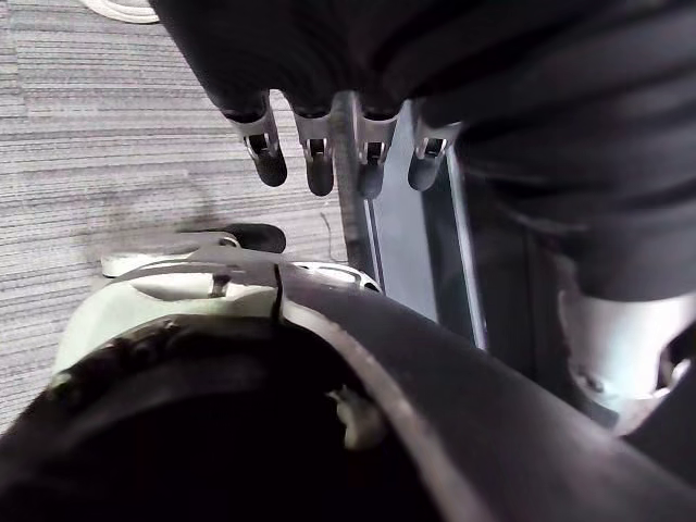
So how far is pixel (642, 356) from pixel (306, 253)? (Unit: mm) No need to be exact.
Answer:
approximately 559 mm
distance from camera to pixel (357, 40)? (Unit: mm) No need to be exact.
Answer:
approximately 63 mm
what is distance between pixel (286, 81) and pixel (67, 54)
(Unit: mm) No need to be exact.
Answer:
approximately 614 mm
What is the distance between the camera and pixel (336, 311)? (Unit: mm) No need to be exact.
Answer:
approximately 90 mm
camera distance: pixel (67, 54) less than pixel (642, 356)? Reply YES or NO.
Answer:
NO
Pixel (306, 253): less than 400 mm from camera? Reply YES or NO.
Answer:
NO
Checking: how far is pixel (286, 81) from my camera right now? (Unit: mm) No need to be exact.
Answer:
approximately 81 mm
